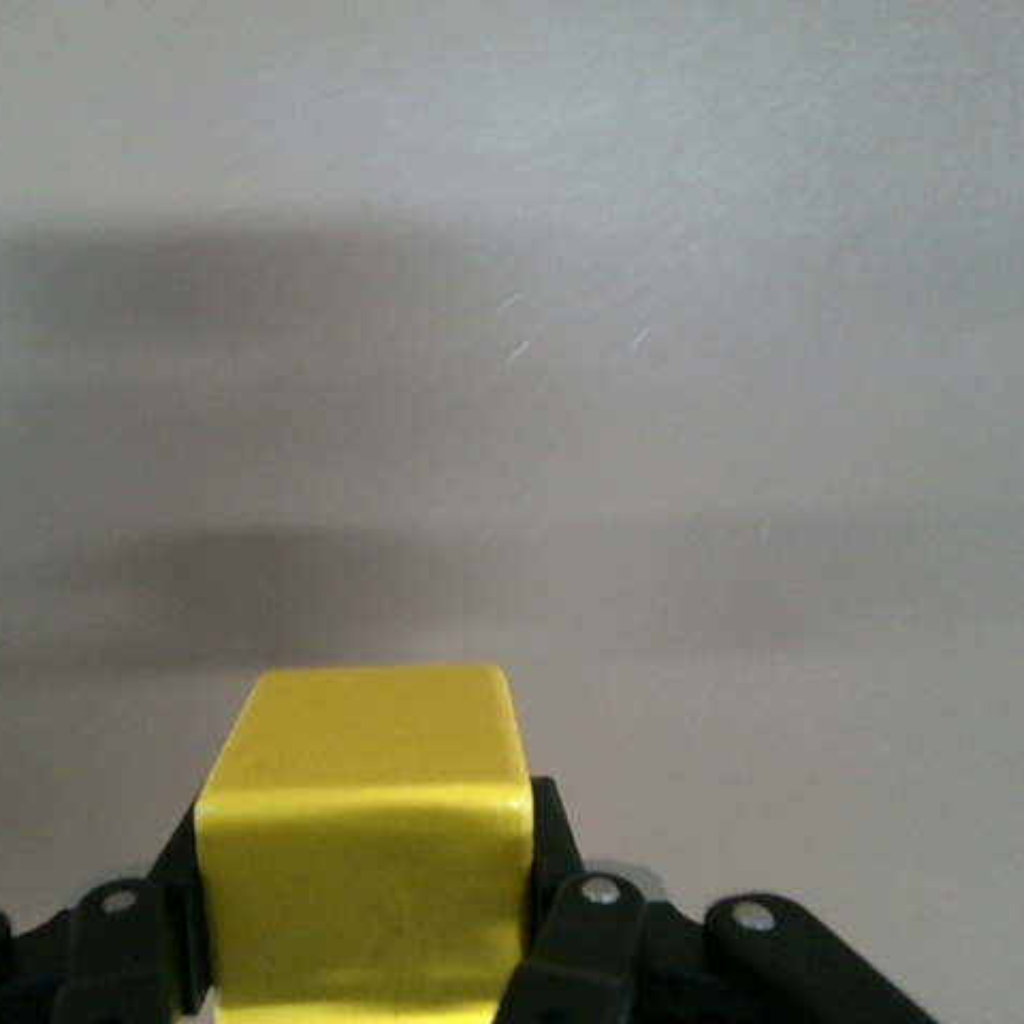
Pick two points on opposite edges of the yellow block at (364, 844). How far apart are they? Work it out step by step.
Actual size ≈ 4.8 cm
Opposite edges: (199, 847), (530, 842)
Apparent size = √((530 − 199)² + (847 − 842)²) = 331 px
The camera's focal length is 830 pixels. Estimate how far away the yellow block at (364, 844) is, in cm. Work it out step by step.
Distance = focal length × actual size ÷ apparent size = 830 × 4.8 ÷ 331 = 12.0 cm
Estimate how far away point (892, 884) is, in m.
0.328
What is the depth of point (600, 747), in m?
0.303
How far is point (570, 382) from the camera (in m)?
0.258
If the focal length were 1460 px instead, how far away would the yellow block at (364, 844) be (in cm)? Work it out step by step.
Distance = focal length × actual size ÷ apparent size = 1460 × 4.8 ÷ 331 = 21.2 cm
